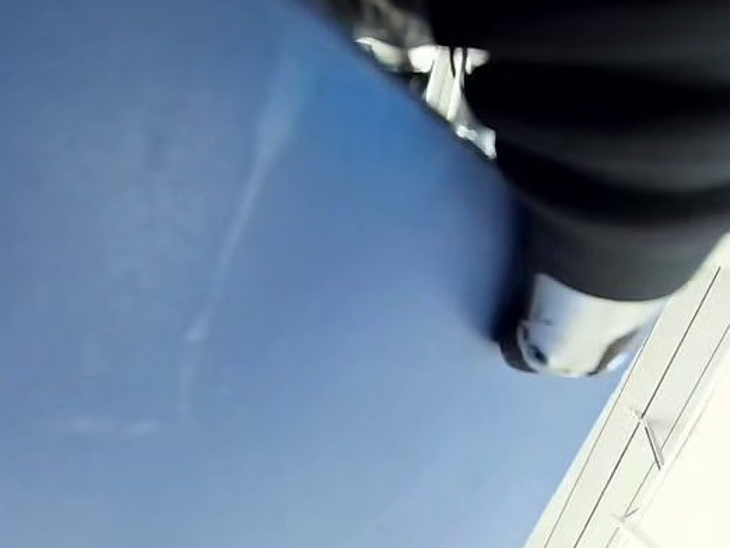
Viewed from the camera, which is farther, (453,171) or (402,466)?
(402,466)

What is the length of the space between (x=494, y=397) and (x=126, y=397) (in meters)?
0.069

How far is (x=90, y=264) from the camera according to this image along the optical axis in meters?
0.046

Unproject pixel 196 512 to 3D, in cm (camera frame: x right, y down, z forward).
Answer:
(-2.4, 3.4, 6.3)

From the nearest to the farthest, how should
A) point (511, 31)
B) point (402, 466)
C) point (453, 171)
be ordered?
point (511, 31) → point (453, 171) → point (402, 466)

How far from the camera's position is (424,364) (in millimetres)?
76

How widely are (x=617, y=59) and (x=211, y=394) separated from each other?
0.061 metres

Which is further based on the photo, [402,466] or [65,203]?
[402,466]

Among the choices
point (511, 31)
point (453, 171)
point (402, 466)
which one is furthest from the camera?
point (402, 466)

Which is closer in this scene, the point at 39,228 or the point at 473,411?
the point at 39,228

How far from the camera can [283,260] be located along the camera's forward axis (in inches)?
2.20

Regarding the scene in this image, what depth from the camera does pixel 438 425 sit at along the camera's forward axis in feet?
0.277

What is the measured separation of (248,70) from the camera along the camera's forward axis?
46 mm

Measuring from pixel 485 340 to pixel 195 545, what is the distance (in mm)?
59

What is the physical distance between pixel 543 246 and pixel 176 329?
0.174 ft

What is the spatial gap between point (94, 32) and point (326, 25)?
0.023m

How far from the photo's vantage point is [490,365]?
86mm

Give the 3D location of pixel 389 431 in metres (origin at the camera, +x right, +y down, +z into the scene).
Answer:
(0.004, 0.029, 0.077)

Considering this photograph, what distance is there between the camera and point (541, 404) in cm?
10.2

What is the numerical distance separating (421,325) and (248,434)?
32mm

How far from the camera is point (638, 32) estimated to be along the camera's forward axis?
0.036 m

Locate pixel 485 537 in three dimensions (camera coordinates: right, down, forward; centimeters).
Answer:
(3.7, 8.0, 12.7)

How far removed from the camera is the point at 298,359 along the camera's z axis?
0.204 ft
